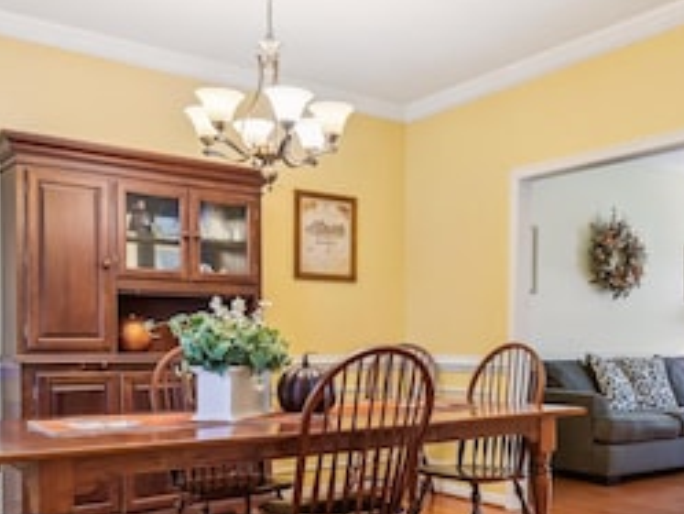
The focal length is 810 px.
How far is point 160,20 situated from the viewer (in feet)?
14.3

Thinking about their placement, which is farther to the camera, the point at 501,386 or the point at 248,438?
the point at 501,386

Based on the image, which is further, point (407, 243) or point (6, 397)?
point (407, 243)

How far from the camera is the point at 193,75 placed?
16.1 feet

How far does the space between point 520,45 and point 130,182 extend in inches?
87.2

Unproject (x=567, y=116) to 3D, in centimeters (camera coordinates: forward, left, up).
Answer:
(453, -127, 76)

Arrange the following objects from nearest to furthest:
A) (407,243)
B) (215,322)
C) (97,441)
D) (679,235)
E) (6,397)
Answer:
1. (97,441)
2. (215,322)
3. (6,397)
4. (407,243)
5. (679,235)

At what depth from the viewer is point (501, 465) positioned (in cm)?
352

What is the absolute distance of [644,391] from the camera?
6.04 metres

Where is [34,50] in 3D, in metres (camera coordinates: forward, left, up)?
(4.45, 1.55, 1.02)

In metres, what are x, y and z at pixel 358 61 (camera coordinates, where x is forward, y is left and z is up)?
(4.88, -0.12, 1.11)

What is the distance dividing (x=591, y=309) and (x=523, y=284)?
81.2 inches

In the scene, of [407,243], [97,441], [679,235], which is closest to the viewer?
[97,441]

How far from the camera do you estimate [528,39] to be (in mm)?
4463

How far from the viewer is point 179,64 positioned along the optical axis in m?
4.86

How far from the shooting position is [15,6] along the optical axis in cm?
426

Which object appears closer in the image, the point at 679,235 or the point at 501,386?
the point at 501,386

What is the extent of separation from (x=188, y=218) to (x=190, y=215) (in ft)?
0.07

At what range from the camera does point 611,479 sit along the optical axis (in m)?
5.27

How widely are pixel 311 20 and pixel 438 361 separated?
225 centimetres

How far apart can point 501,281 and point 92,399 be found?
7.94 ft

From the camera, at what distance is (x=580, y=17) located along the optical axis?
13.6 ft

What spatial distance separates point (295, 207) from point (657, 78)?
2295 millimetres
